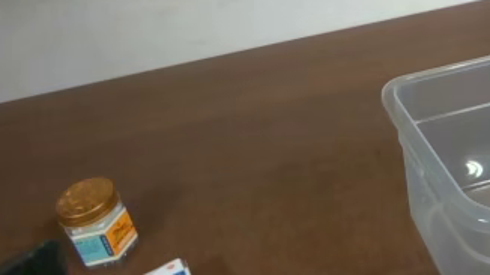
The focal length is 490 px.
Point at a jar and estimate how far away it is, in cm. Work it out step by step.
Pixel: (92, 214)
Edge pixels: (77, 184), (115, 260)
Apparent size = sqrt((115 - 77)^2 + (260 - 184)^2) = 85 px
Real size: about 5.8 cm
Depth = focal length * real size / apparent size = 490 * 5.8 / 85 = 33.4 cm
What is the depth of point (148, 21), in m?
0.581
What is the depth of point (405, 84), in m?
0.294
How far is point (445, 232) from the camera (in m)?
0.240
